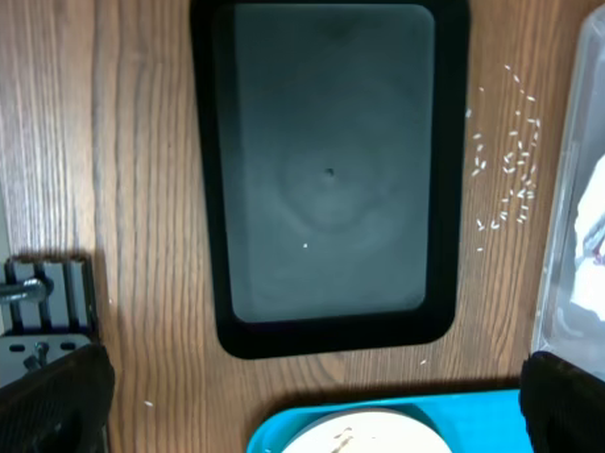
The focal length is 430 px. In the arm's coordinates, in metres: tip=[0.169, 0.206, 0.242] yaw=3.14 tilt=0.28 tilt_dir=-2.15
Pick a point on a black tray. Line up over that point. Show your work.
Black tray: pixel (331, 165)
Where the gripper would land: (269, 190)
Error right in the picture ≈ 0.049 m
Error up in the picture ≈ 0.019 m
Picture right, in the arm's axes = (cos(yaw), sin(yaw)) = (cos(3.14), sin(3.14)) = (-1.000, 0.002)
Picture up, in the arm's axes = (-sin(yaw), cos(yaw)) = (-0.002, -1.000)
Move = error right × picture right + error up × picture up = 0.049 × (-1.000, 0.002) + 0.019 × (-0.002, -1.000) = (-0.049, -0.019) m
Goal = tip + move = (0.169, 0.206) + (-0.049, -0.019) = (0.120, 0.187) m
Length of the move = √((-0.049)² + (-0.019)²) = 0.053 m
Lined up already (within 0.02 m)? 0.053 ≥ 0.02, so no
